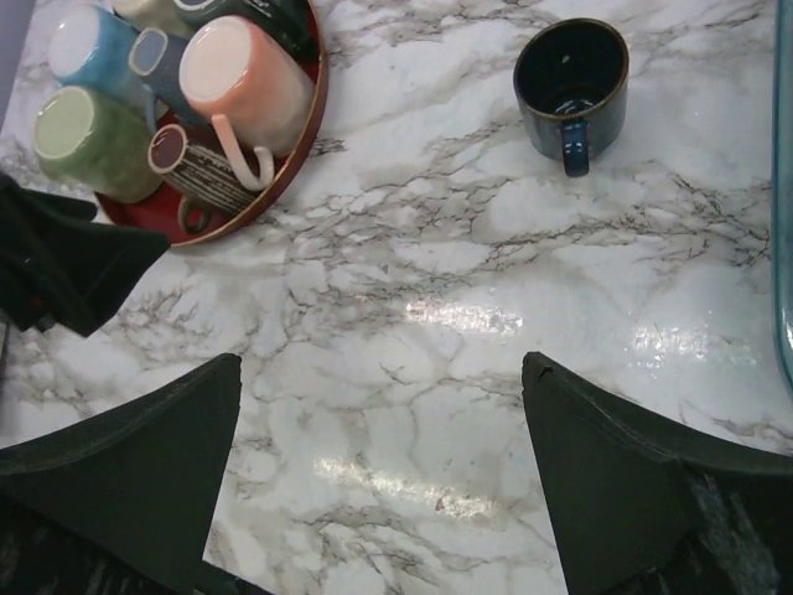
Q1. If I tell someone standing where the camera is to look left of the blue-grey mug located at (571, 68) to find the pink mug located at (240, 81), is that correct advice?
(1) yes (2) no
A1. (1) yes

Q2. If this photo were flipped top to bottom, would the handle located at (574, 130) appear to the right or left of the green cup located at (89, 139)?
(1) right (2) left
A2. (1) right

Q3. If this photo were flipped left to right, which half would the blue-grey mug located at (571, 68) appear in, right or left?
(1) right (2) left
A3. (2) left

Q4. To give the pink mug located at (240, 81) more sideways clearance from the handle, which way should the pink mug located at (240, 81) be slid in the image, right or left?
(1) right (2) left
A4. (2) left

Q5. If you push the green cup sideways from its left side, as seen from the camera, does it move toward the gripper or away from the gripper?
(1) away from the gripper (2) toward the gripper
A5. (2) toward the gripper

